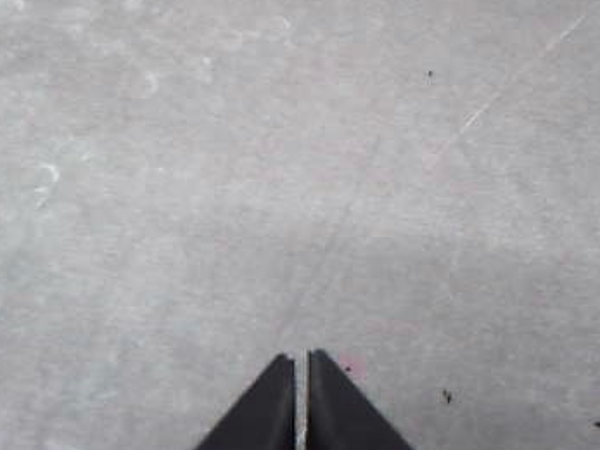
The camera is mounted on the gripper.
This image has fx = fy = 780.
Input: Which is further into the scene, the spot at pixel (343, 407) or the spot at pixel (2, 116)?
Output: the spot at pixel (2, 116)
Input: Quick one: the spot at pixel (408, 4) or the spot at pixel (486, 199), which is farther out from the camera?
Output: the spot at pixel (408, 4)
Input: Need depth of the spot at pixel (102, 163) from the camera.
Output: 35.0 centimeters
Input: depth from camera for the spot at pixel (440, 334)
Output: 29.6 centimeters
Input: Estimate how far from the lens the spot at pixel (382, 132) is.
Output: 34.4 centimeters
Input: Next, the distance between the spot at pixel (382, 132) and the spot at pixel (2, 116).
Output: 18.0 centimeters
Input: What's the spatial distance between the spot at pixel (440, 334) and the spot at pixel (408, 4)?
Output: 17.1 centimeters
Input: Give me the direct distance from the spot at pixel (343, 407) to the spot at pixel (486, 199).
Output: 23.0 centimeters
